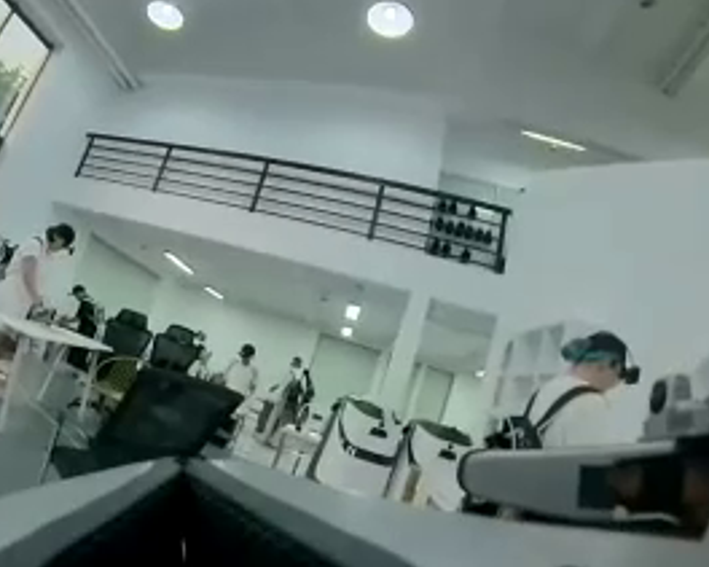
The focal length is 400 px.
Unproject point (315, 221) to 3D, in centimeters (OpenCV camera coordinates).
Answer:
(-41.8, -69.6, 467.4)

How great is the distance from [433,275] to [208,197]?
270.9cm

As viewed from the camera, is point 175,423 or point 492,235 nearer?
point 175,423

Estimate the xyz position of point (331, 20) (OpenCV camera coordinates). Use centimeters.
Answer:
(-5.6, -290.7, 419.9)

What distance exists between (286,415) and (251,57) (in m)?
4.547

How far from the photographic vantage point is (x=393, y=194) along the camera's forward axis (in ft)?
15.893

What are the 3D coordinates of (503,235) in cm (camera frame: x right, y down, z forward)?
(171.2, -52.8, 493.8)

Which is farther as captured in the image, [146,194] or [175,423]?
[146,194]

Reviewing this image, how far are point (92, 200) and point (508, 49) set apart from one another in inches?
205.25

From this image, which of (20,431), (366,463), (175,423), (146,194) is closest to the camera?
(175,423)

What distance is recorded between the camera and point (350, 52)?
4.581 m

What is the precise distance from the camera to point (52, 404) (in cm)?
268.2

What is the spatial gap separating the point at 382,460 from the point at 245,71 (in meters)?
4.873

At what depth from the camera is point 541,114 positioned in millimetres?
4965

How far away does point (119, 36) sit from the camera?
13.982 feet

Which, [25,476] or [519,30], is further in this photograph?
[519,30]

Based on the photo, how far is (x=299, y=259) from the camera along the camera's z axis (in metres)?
4.537

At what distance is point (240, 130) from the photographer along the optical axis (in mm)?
4856

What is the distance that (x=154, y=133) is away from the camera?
4.745 m

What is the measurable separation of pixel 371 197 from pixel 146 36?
145.46 inches

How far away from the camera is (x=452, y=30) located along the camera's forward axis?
13.690 ft

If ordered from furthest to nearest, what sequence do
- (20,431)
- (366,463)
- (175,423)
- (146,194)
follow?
(146,194) → (366,463) → (20,431) → (175,423)

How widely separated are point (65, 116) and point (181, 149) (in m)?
1.665
